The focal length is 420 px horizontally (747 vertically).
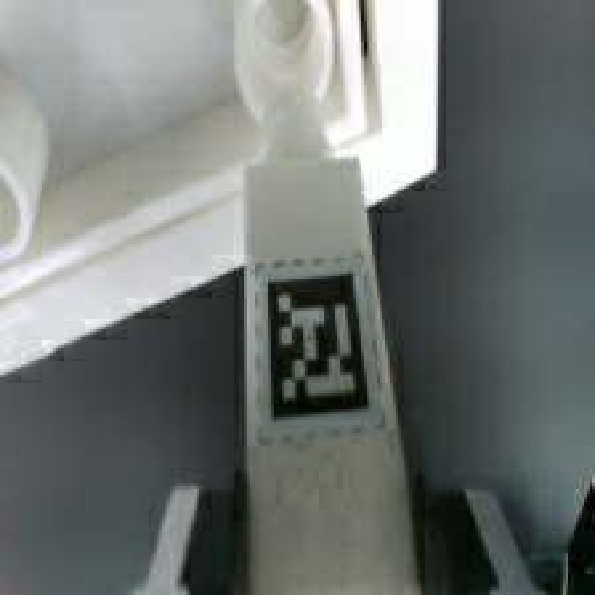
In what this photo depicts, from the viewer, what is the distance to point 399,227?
0.219 metres

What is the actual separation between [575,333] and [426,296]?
0.373 ft

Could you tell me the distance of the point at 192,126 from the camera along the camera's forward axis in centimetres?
17.3

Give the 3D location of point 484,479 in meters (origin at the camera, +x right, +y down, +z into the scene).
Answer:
(0.153, 0.088, 0.353)

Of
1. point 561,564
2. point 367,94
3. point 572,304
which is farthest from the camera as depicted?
point 561,564

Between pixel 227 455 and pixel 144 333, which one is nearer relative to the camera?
pixel 144 333

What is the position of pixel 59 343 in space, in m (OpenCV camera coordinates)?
(-0.106, 0.013, 0.185)

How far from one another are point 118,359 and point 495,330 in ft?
0.747

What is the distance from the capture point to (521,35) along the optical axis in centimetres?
18.0

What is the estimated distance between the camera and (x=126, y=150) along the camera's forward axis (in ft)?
0.584

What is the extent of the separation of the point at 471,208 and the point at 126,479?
0.241 meters

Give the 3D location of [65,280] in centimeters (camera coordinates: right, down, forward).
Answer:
(-9.6, -0.3, 17.1)

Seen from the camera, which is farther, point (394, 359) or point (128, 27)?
point (394, 359)

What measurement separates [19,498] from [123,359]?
0.384 feet

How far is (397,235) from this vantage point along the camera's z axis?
0.221 metres

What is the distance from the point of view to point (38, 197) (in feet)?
0.540

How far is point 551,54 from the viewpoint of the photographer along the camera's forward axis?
7.30 inches

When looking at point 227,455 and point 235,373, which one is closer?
point 235,373

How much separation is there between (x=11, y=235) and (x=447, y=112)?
18.4 centimetres

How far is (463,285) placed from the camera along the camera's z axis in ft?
0.801

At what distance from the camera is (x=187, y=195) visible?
6.30 inches

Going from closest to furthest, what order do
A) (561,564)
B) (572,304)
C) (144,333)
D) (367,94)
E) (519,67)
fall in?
(367,94) → (519,67) → (144,333) → (572,304) → (561,564)

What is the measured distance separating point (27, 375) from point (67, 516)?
9.5 cm
